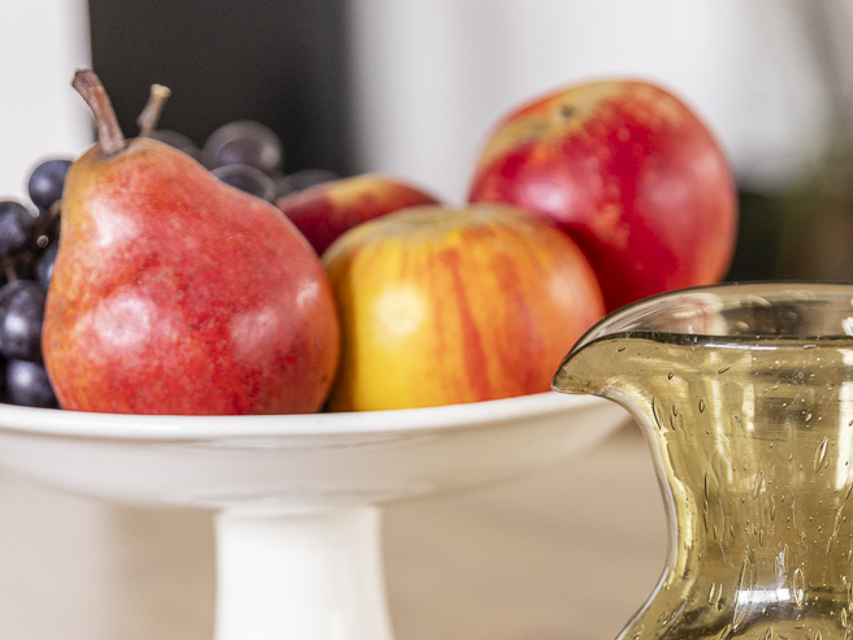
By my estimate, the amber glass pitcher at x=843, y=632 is 75.8 centimeters from the camera.
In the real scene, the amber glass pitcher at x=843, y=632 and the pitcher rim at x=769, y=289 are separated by 11.4 centimeters, point to point.
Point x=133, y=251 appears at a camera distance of 82.1 centimeters.
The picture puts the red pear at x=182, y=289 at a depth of 81.7 centimeters.
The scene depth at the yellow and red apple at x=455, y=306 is 84.5 centimeters.
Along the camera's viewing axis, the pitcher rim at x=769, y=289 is 82.2 centimeters out.
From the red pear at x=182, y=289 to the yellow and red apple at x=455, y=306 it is 7.7 centimeters.
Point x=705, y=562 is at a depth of 77.2 centimeters.
